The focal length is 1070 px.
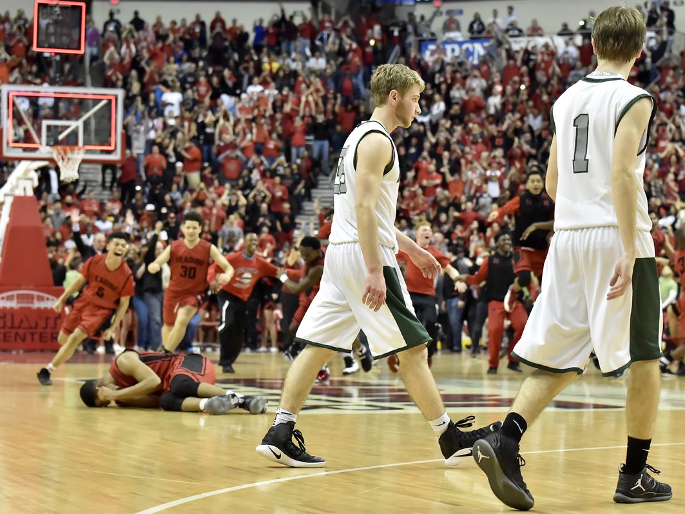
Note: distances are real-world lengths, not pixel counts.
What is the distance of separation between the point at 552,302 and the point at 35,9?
55.4 feet

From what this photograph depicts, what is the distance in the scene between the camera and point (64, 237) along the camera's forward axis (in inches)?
901

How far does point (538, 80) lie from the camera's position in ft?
104

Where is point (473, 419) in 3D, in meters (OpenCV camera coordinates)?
(0.84, 1.04, 6.87)

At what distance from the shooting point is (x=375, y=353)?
6366mm

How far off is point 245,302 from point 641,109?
10.5 m

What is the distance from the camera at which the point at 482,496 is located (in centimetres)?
551

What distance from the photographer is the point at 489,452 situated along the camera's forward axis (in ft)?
16.7

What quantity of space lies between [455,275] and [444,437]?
716cm

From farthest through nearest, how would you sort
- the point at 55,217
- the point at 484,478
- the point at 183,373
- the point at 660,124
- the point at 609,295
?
the point at 660,124
the point at 55,217
the point at 183,373
the point at 484,478
the point at 609,295

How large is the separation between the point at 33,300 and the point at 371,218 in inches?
576

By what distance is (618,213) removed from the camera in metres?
5.13

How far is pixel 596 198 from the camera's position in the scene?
533cm

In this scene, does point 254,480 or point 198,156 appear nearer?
point 254,480

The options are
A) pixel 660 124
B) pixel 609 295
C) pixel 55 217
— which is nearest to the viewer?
pixel 609 295

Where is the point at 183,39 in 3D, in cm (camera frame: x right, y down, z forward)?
(-488, -669, 3313)

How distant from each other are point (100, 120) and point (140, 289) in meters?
3.78

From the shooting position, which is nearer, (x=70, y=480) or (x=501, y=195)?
(x=70, y=480)

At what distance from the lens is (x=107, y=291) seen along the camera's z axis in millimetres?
12926

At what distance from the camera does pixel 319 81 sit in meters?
31.1

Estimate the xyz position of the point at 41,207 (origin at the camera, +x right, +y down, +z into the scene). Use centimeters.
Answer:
(-667, -110, 2387)

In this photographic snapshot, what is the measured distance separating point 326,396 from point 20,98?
12.7m

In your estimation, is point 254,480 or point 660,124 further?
point 660,124
